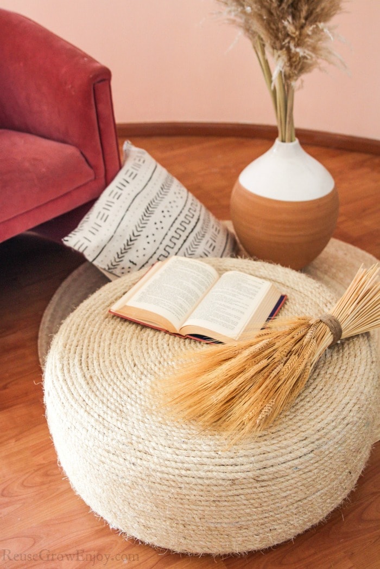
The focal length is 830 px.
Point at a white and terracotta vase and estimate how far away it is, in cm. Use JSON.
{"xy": [285, 206], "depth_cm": 175.6}
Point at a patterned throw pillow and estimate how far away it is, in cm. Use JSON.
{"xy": [146, 220], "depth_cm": 182.4}
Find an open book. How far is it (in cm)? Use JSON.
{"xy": [200, 301], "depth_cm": 153.2}
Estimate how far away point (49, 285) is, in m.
1.941
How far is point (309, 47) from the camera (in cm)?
163.1
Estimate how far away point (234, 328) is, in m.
1.443
